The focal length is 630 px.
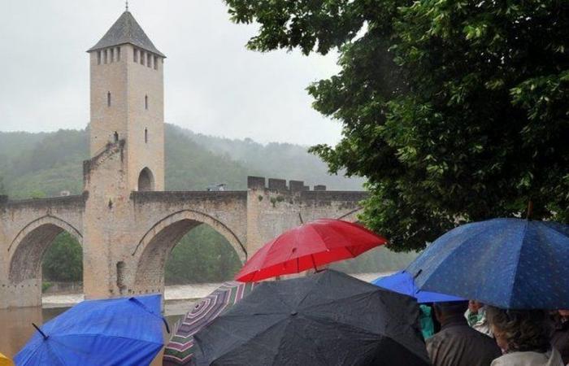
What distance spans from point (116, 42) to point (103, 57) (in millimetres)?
975

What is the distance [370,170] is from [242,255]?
1527cm

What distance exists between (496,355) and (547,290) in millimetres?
673

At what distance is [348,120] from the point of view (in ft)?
27.8

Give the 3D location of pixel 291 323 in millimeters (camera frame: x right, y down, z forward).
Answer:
(34, 695, 3129)

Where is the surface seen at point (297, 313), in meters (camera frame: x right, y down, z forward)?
(0.07, 0.66, 3.19)

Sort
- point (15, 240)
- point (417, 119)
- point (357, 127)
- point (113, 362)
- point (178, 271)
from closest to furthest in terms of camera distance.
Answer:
point (113, 362) → point (417, 119) → point (357, 127) → point (15, 240) → point (178, 271)

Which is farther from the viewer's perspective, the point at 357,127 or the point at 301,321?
the point at 357,127

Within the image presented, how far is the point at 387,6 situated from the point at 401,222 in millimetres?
3246

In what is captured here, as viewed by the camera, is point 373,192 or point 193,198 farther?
point 193,198

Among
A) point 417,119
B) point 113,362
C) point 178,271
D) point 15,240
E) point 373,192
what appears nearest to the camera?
point 113,362

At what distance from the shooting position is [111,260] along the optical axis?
25.4 meters

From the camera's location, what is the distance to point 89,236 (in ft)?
85.0

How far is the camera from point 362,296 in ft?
11.2

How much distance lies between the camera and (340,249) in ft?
19.9

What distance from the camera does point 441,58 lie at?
648cm

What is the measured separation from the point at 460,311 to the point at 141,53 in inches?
1002

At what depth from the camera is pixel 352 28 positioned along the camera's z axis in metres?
8.08

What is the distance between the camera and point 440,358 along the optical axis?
3662 millimetres

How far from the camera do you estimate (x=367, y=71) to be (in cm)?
806

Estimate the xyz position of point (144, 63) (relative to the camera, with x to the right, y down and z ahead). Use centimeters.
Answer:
(-611, -522, 2750)

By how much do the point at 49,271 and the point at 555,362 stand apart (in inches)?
1696

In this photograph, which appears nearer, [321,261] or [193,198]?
[321,261]
